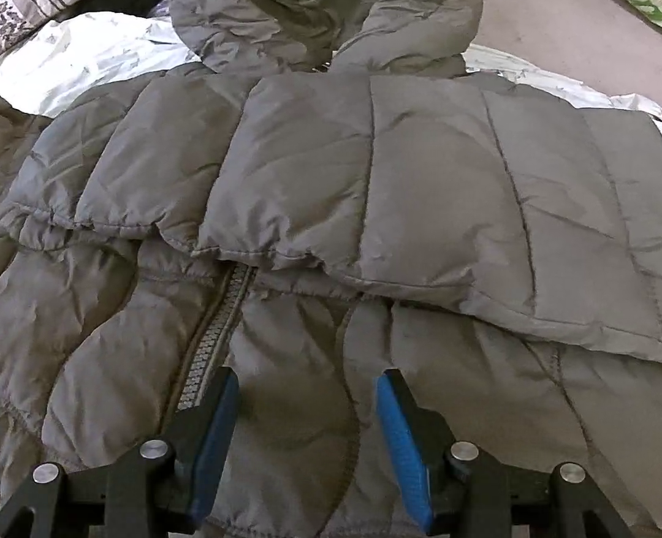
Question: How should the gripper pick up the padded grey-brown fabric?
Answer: Pinch a fold gently and lift slowly

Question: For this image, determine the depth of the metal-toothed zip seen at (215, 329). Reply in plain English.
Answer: The metal-toothed zip seen at (215, 329) lies at roughly 14.2 centimeters from the camera.

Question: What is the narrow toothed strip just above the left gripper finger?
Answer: It is a zip on the front of the garment.

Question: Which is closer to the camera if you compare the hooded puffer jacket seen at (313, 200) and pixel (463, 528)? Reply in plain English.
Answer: Of the hooded puffer jacket seen at (313, 200) and pixel (463, 528), the lower depth value goes to pixel (463, 528).

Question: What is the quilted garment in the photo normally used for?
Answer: Keeping someone warm

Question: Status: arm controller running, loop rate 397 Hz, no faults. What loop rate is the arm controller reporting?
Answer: The arm controller is reporting a loop rate of 397 Hz.

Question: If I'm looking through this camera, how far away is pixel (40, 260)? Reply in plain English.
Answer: Looking through the camera, pixel (40, 260) is about 15.7 centimeters away.

